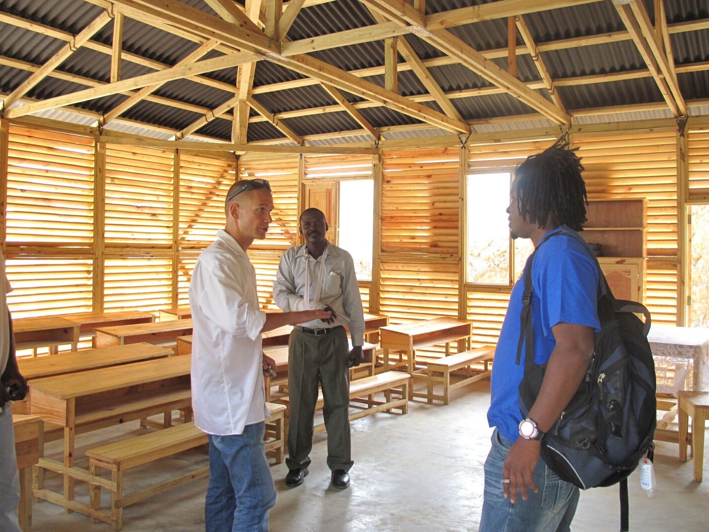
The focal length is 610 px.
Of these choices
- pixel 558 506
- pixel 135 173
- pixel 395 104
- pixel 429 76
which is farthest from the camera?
pixel 135 173

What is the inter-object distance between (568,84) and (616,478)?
697cm

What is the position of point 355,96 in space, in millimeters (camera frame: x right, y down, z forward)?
(16, -2534, 9211)

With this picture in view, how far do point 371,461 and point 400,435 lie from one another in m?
0.85

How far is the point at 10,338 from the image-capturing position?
271 centimetres

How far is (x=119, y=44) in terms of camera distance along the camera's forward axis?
7.03m

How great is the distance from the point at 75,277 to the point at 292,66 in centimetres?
524

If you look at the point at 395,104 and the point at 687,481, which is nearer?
the point at 687,481

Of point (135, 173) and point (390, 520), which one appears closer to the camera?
point (390, 520)

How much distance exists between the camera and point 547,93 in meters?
8.20

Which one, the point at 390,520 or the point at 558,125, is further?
the point at 558,125

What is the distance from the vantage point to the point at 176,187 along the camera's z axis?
10383mm

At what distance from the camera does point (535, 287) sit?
5.92ft

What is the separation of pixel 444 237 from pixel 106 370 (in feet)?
18.4

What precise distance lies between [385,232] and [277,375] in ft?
13.8

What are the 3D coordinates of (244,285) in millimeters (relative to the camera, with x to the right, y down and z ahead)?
(-486, 86, 2725)

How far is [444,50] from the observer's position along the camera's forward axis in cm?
539

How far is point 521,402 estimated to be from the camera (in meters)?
1.78

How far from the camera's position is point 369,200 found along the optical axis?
19.7 metres

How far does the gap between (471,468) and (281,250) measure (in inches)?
259

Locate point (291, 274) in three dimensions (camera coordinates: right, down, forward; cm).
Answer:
(-49, 7, 473)

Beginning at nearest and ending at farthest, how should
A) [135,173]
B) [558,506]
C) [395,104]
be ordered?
1. [558,506]
2. [395,104]
3. [135,173]

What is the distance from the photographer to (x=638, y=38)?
17.6 feet
